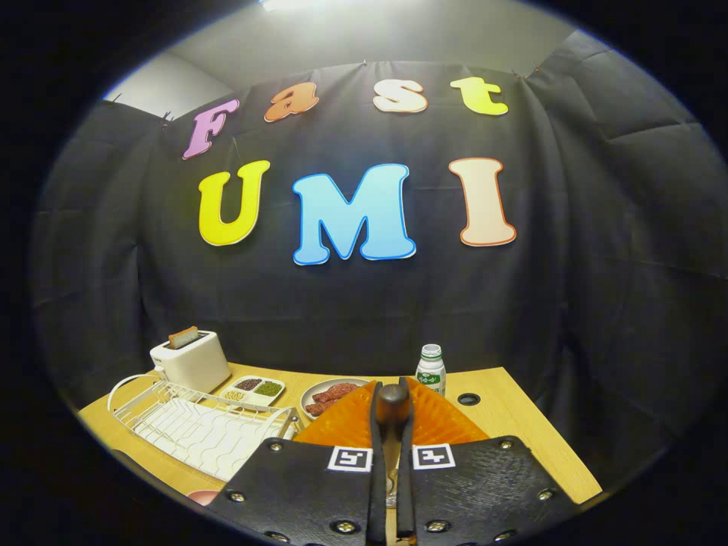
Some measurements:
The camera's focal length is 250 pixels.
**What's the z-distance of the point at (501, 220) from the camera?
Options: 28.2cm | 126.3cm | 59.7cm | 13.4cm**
59.7cm

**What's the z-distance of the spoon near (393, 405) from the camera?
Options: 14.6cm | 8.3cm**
8.3cm

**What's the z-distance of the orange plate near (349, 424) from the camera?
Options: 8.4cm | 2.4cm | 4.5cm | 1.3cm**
8.4cm

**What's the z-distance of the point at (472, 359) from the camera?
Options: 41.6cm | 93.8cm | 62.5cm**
62.5cm

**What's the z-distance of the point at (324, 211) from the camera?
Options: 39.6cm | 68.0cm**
68.0cm

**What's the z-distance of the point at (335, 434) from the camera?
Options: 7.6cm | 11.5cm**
7.6cm

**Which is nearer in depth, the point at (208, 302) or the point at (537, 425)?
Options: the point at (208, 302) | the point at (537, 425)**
the point at (537, 425)

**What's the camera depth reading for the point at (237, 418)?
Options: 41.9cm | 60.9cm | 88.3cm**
41.9cm

